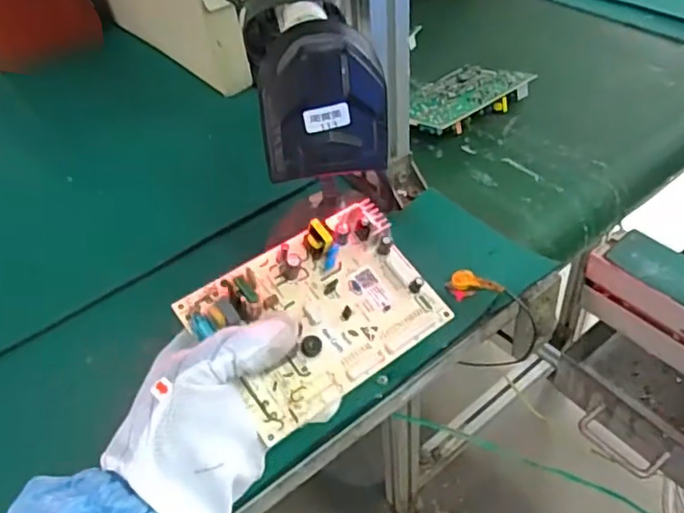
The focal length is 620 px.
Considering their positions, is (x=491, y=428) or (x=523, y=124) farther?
(x=491, y=428)

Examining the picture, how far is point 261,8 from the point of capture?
1.334 ft

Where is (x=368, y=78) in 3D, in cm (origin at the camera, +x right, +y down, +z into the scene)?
(1.5, -9.9, 34.5)

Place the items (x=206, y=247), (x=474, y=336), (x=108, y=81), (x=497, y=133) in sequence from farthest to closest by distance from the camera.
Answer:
1. (x=108, y=81)
2. (x=497, y=133)
3. (x=206, y=247)
4. (x=474, y=336)

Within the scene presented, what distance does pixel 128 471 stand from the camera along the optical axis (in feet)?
0.941

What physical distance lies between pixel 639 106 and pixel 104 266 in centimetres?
55.6

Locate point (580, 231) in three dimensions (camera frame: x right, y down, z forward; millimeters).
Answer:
(210, -22, 550)

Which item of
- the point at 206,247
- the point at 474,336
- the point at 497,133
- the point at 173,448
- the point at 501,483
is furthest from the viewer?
the point at 501,483

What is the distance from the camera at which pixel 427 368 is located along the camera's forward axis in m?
0.438

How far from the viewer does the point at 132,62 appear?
2.747ft

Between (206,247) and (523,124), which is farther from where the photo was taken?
(523,124)

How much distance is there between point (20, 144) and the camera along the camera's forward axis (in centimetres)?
69.3

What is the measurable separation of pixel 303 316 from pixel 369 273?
0.053 m

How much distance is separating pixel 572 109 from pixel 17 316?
1.833 feet

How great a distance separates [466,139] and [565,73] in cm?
15.8

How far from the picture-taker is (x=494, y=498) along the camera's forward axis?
112.9 centimetres

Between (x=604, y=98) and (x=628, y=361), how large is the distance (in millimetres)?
278

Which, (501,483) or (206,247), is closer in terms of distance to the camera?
(206,247)

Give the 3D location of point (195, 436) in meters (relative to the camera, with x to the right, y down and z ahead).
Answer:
(-0.070, 0.086, 0.299)

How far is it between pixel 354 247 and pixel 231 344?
11.9 centimetres

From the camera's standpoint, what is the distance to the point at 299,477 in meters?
0.393

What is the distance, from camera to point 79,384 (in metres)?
0.455

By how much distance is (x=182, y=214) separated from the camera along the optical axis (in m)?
0.645
